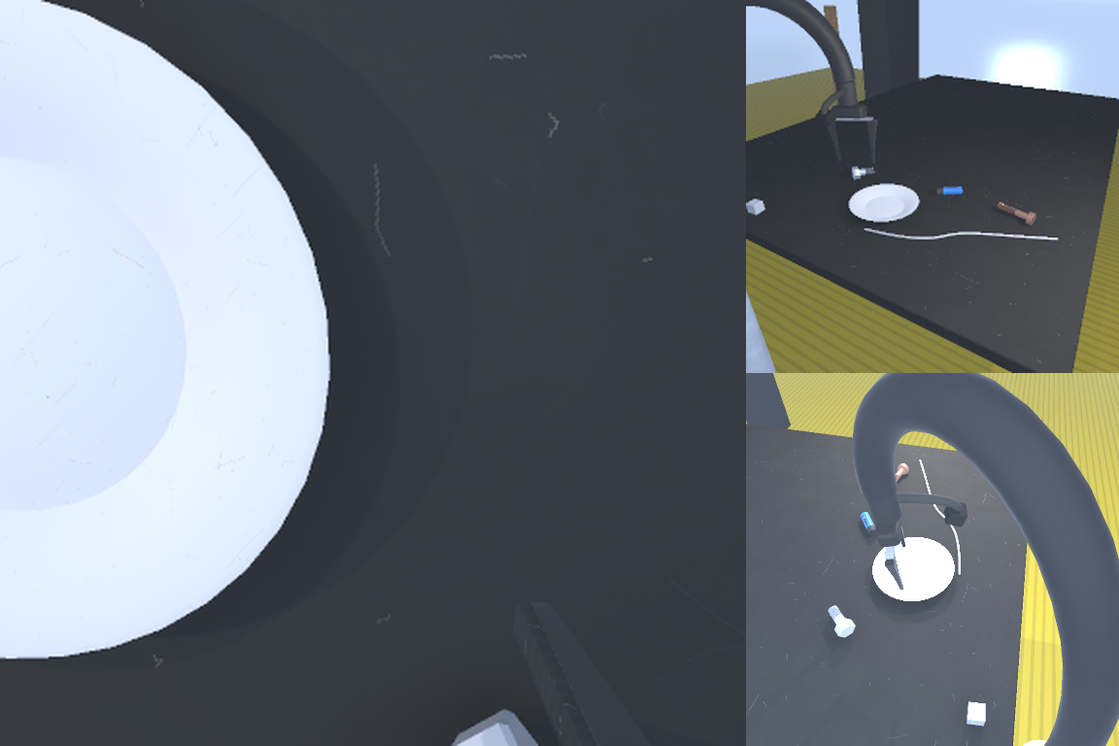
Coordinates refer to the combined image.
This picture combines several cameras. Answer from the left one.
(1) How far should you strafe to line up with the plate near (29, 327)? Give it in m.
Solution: 0.056 meters to the left
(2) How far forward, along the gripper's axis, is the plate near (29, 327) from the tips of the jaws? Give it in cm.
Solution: About 11.6 centimeters
